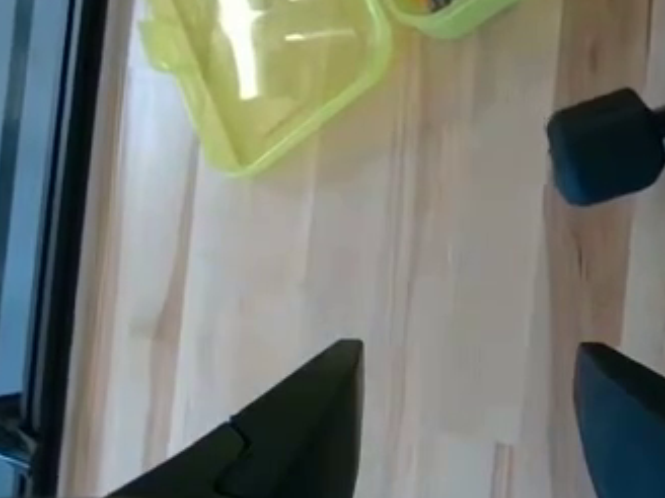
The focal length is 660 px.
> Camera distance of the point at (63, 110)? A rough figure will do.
Approximately 48 centimeters
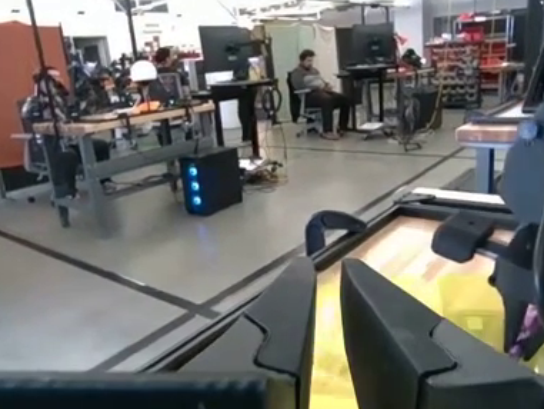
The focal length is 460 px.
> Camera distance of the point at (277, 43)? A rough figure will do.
Approximately 558 centimeters
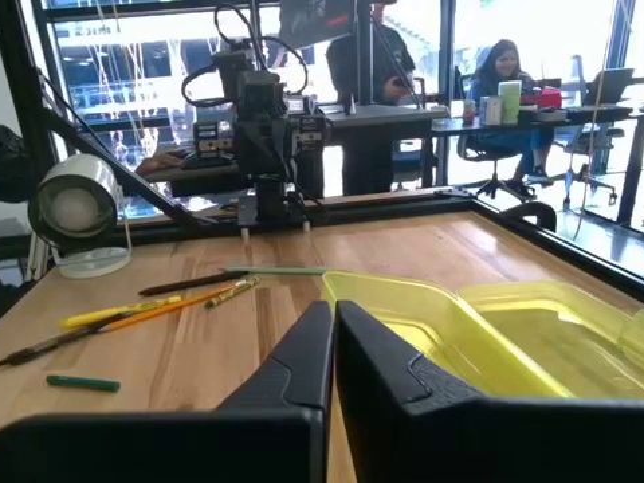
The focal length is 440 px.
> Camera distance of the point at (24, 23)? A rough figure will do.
Approximately 60 centimeters
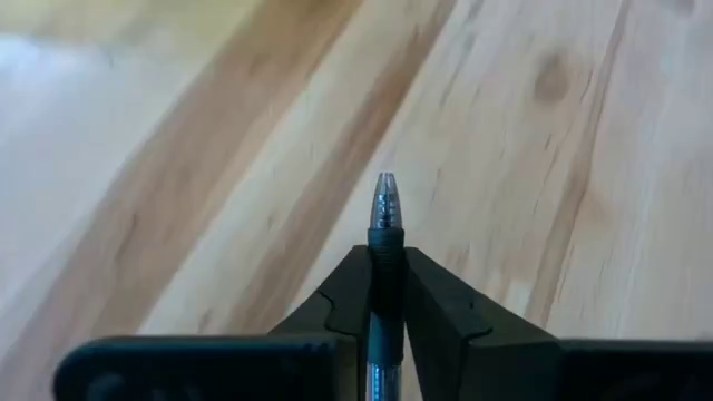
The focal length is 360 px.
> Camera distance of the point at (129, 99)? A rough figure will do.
Approximately 16 centimeters
